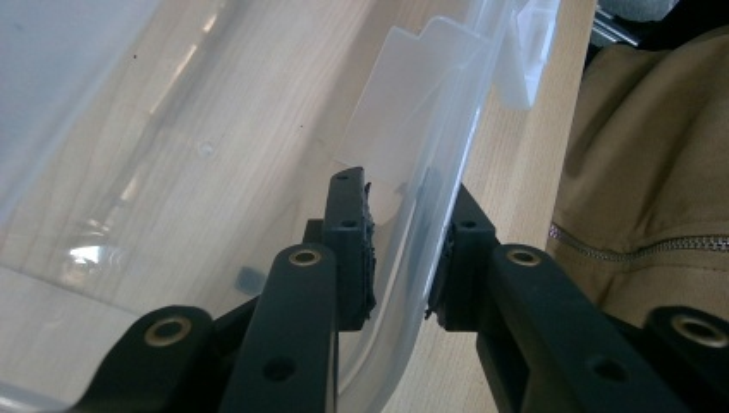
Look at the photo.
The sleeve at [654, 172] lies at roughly 22.7 centimeters from the camera.
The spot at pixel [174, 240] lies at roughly 15.3 centimeters from the camera.
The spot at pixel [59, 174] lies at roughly 14.9 centimeters from the camera.
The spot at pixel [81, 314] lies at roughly 14.0 centimeters from the camera.
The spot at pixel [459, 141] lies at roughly 7.6 centimeters from the camera.
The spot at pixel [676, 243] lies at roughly 17.7 centimeters from the camera.
